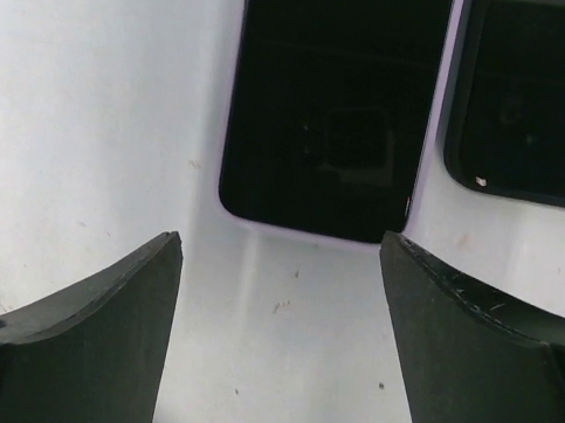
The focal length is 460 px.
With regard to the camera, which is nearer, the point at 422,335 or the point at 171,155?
the point at 422,335

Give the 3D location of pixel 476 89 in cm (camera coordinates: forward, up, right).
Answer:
(15.3, 4.2, 6.6)

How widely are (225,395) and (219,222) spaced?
72mm

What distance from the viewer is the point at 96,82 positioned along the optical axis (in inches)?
7.02

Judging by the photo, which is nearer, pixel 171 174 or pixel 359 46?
pixel 359 46

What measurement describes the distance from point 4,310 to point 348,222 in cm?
15.3

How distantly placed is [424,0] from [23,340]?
0.149 m

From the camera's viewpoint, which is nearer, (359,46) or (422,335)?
(422,335)

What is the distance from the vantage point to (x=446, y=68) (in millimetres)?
153

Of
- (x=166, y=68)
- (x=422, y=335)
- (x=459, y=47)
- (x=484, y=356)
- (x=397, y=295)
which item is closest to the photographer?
(x=484, y=356)

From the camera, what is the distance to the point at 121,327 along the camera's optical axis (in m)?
0.096

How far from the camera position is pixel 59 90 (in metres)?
0.181

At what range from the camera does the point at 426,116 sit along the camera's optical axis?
15.6 cm

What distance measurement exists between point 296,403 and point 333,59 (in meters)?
0.135

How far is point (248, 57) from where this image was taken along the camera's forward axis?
160 mm

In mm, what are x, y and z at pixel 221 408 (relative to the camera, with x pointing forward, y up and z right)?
(193, -82, -25)

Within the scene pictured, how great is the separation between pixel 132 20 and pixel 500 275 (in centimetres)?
17.0

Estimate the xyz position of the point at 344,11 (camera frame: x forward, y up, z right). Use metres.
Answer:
(0.154, 0.069, 0.021)

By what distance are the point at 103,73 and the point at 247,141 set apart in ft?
0.216

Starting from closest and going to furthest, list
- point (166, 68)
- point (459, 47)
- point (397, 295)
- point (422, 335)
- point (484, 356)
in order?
point (484, 356) < point (422, 335) < point (397, 295) < point (459, 47) < point (166, 68)

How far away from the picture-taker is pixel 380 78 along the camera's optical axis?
0.512 feet

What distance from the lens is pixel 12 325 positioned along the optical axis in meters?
0.077

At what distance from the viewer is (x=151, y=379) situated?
118 millimetres
